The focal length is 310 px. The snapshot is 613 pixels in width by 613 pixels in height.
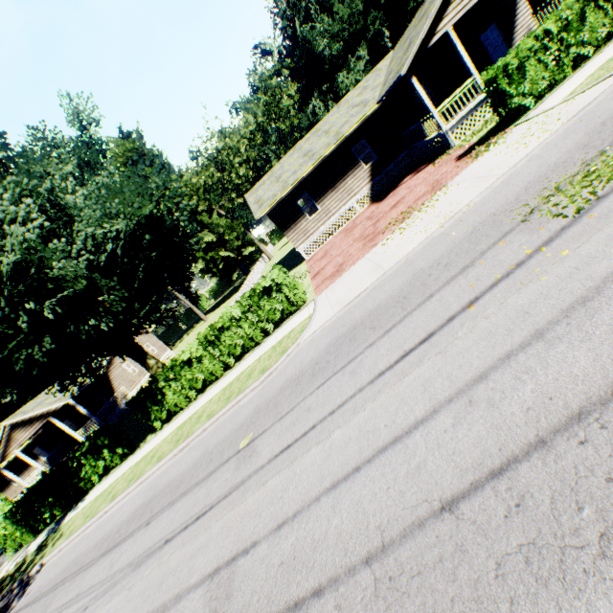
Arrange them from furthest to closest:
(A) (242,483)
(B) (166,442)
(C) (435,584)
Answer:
(B) (166,442), (A) (242,483), (C) (435,584)

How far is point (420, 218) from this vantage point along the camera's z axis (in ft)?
36.5

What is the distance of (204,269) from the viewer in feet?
146

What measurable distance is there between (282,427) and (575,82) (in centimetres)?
1429

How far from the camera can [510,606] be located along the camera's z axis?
7.97 ft

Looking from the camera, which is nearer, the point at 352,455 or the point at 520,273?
the point at 352,455

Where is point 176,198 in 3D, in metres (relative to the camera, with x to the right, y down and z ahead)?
(-17.11, -14.21, 40.41)

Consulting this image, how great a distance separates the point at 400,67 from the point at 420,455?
1796 cm

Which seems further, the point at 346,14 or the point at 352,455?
the point at 346,14

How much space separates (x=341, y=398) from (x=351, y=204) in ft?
59.0

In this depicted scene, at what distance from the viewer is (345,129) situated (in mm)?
19328

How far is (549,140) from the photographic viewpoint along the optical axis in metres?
8.40

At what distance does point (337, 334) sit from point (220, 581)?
568cm

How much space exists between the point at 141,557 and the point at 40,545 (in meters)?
12.3

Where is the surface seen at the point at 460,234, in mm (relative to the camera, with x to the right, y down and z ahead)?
(4003, -1883, 7980)

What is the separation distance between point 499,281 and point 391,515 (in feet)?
13.9

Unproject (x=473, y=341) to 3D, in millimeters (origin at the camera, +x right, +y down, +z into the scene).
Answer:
(2639, 552, 4840)

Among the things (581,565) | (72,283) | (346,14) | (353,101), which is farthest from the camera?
(346,14)

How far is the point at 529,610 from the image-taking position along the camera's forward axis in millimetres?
2344

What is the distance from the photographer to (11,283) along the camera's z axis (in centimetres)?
945

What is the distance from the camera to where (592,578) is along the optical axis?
2.24m

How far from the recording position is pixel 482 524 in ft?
9.72

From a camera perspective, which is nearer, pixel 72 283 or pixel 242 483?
pixel 242 483
